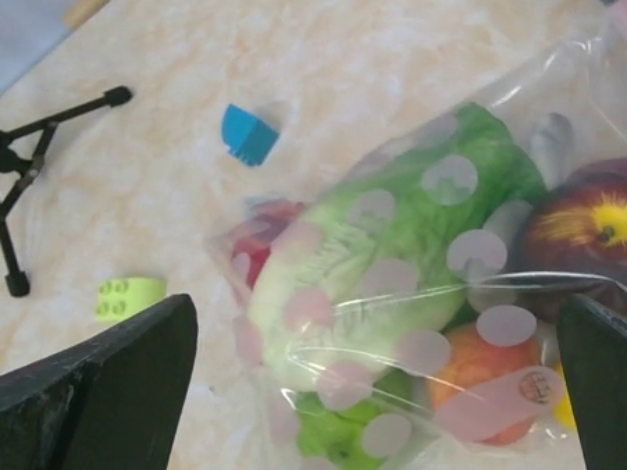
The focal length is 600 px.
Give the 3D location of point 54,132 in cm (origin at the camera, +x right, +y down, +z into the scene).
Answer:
(-23.9, -9.6, 59.6)

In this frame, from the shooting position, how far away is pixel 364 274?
11.03 inches

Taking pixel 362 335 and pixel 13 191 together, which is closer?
pixel 362 335

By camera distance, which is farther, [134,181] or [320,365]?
[134,181]

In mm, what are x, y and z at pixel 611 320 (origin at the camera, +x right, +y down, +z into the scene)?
(61, 18, 117)

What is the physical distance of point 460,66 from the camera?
41.8 cm

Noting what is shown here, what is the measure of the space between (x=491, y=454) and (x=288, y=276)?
16.4cm

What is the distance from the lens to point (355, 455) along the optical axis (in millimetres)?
300

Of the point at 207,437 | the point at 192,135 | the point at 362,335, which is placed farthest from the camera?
the point at 192,135

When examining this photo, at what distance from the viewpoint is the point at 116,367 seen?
10.8 centimetres

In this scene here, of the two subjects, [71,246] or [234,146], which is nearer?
[234,146]

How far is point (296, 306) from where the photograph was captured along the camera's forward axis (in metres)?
0.287

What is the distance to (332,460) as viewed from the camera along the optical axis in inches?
11.90

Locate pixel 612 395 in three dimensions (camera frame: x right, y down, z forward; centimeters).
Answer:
(5.6, 3.0, 10.8)

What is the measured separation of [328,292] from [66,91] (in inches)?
17.20

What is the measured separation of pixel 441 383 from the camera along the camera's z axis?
27.7 cm

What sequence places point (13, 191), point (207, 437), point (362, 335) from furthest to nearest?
point (13, 191) → point (207, 437) → point (362, 335)

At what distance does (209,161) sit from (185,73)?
9.6cm

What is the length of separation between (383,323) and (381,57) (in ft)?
0.815

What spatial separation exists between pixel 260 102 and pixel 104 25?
22.0cm

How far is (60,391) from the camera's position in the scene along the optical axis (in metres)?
0.092

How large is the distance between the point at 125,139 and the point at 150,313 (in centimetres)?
45.1

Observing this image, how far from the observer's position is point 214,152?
50.0cm
